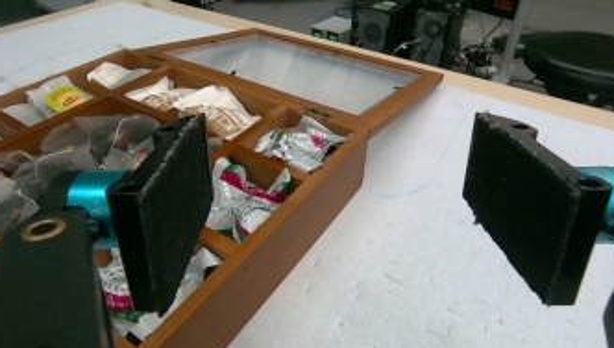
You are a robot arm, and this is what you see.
the spot at (256, 93) camera depth: 12.3 inches
the spot at (167, 269) distance from viewpoint: 3.3 inches
the spot at (531, 60) camera depth: 40.1 inches
the spot at (319, 28) camera distance: 73.8 inches
depth to the spot at (496, 226): 3.8 inches
the spot at (311, 69) distance from lens: 18.1 inches
the spot at (605, 174) depth value: 3.2 inches
